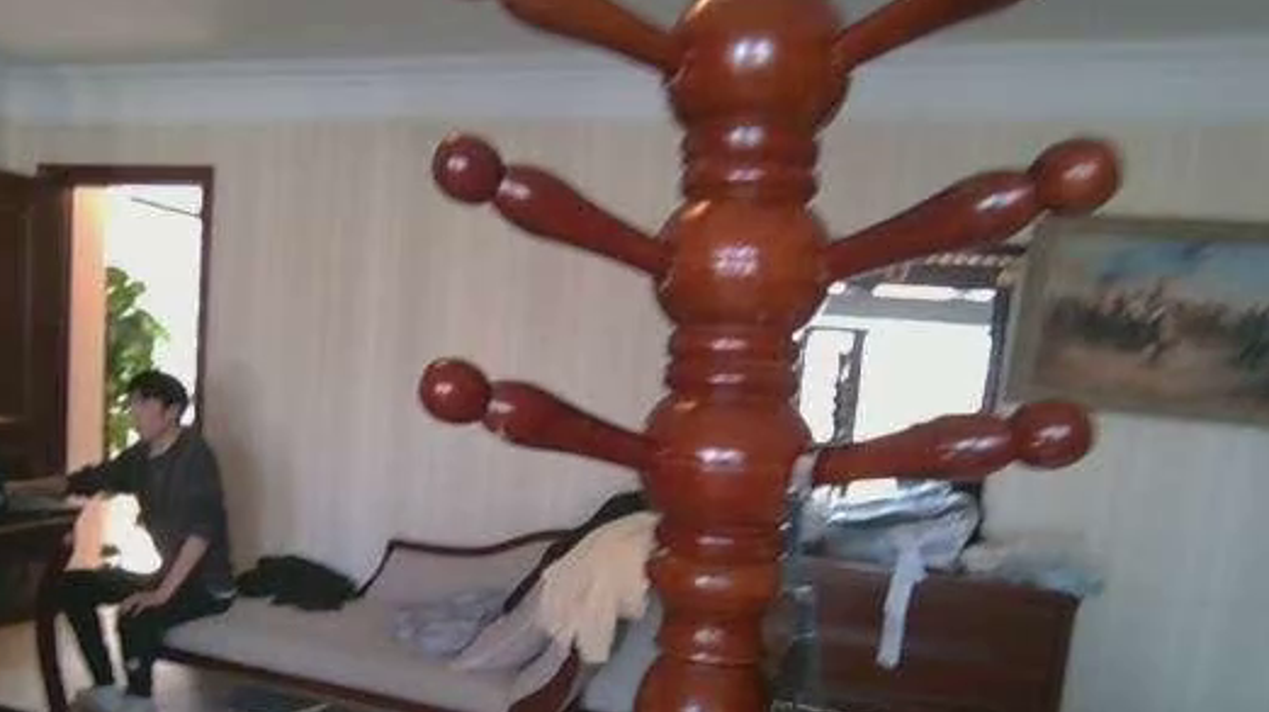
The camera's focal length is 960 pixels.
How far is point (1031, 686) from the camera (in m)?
2.789
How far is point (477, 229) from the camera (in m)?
3.716
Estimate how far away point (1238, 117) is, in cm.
288.5
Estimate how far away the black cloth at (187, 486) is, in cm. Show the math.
Actual span ≈ 35.7 cm
Edges: (151, 533), (213, 455)
Span in pixels = √((213 − 151)² + (533 − 455)²) = 100 px
Depth = focal length × actual span ÷ span in pixels = 960 × 35.7 ÷ 100 = 342.7 cm
